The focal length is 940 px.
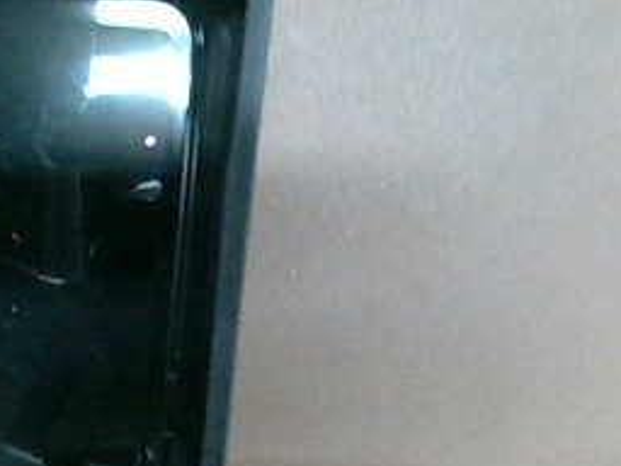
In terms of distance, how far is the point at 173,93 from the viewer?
0.240 m

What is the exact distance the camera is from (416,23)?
24.6 cm

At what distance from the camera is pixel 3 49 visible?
0.234m

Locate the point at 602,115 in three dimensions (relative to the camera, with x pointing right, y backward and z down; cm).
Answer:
(7.4, -25.3, -3.0)

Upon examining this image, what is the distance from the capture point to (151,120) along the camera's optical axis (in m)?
0.240

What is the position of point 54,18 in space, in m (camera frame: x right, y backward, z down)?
(-0.064, -0.235, -0.054)

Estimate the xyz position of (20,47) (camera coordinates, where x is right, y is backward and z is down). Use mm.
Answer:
(-73, -235, -47)

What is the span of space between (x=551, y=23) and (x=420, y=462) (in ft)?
0.391

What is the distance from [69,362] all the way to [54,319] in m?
0.012

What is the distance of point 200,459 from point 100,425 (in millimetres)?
96

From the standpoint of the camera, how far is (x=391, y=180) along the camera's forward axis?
0.814 feet

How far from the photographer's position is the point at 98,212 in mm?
241

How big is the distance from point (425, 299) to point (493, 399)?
34 millimetres

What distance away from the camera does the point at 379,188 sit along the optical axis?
0.814 ft

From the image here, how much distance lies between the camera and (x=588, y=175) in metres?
0.254

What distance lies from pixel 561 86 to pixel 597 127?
0.015m

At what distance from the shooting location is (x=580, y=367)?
0.851 feet

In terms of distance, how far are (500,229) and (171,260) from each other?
3.41 inches
